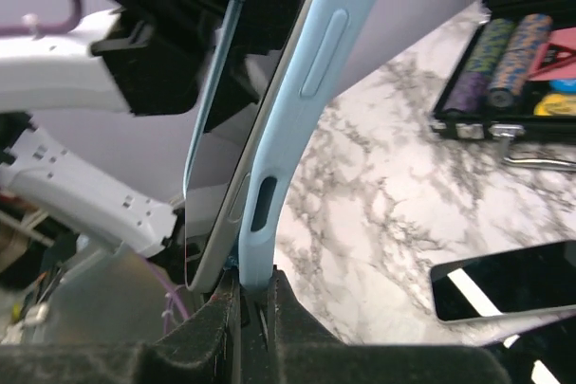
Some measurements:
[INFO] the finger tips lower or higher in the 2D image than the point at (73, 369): higher
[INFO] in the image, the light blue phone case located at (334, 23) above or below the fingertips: above
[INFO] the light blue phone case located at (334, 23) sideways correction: right by 1.9 centimeters
